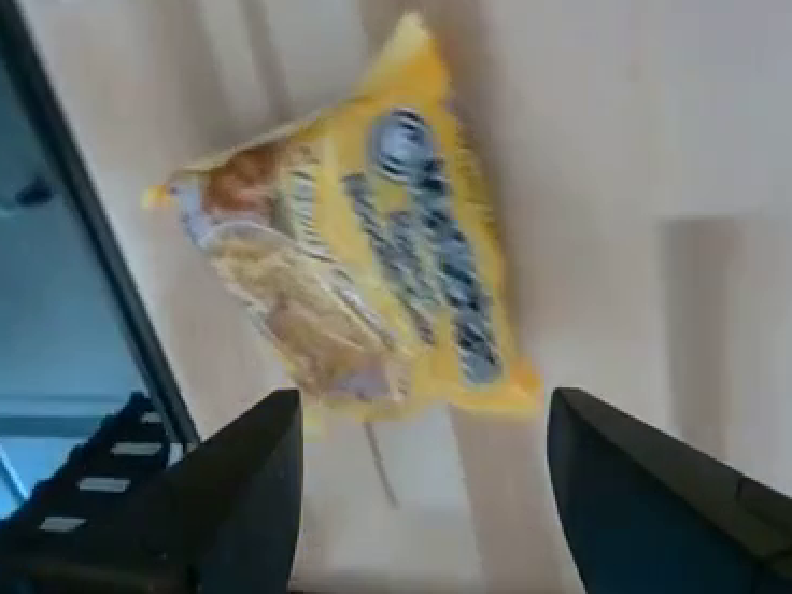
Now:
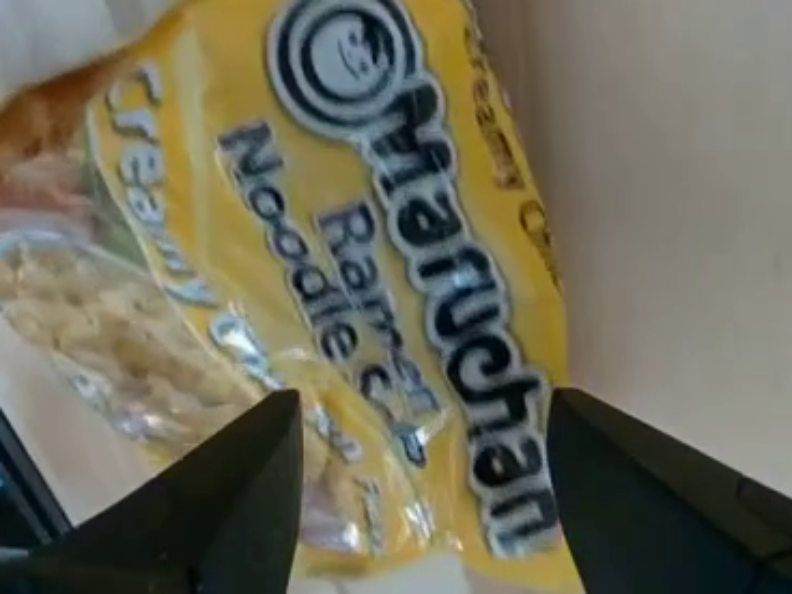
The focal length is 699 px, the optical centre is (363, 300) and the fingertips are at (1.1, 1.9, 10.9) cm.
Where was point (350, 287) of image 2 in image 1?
[400, 247]
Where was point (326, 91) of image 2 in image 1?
[392, 158]
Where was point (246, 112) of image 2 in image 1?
[356, 167]
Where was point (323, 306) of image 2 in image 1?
[386, 257]
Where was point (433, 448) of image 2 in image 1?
[438, 334]
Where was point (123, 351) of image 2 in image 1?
[276, 285]
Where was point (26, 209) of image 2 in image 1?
[239, 209]
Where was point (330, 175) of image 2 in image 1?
[392, 196]
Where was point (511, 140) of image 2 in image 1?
[477, 180]
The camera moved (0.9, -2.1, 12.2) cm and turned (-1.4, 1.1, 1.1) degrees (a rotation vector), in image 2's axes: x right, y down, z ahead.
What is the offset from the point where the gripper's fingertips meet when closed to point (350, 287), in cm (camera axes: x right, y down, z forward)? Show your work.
Same point in image 1: (400, 247)
Lens distortion: small
Without the rotation = (400, 247) rotated by (1.4, -1.1, -1.1) degrees = (385, 229)
Shift in y = 229 - 287 = -58 px
Pixels from centre = 229 - 300 = -71 px
Depth = (focal length × move down - pixels from centre × move ahead) / shift = (699 × (-2.1) - (-71) × 12.2) / (-58) = (-1467.9 - (-866.2)) / (-58) = -601.7 / (-58) = 10.4 cm
Right of the camera = (x - centre x) × depth / focal length = (350 - 363) × 10.4 / 699 = -0.2 cm
Down from the camera = (y - centre y) × depth / focal length = (287 - 300) × 10.4 / 699 = -0.2 cm
From the fingertips = (right, down, depth) - fingertips = (-0.2, -0.2, 10.4) - (1.1, 1.9, 10.9) = (-1.3, -2.1, -0.5) cm
Between the fingers? no
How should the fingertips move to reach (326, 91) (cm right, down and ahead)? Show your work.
Same point in image 1: (392, 158)
Lens distortion: small
Without the rotation = (392, 158) rotated by (1.4, -1.1, -1.1) degrees = (376, 140)
Shift in x = 376 - 326 = 50 px
Pixels from centre = 376 - 363 = 13 px
Depth = (focal length × move right - pixels from centre × move ahead) / shift = (699 × 0.9 - 13 × 12.2) / 50 = (629.1 - 158.6) / 50 = 470.5 / 50 = 9.4 cm
Right of the camera = (x - centre x) × depth / focal length = (326 - 363) × 9.4 / 699 = -0.5 cm
Down from the camera = (y - centre y) × depth / focal length = (91 - 300) × 9.4 / 699 = -2.8 cm
From the fingertips = (right, down, depth) - fingertips = (-0.5, -2.8, 9.4) - (1.1, 1.9, 10.9) = (-1.6, -4.7, -1.5) cm
Between the fingers? no
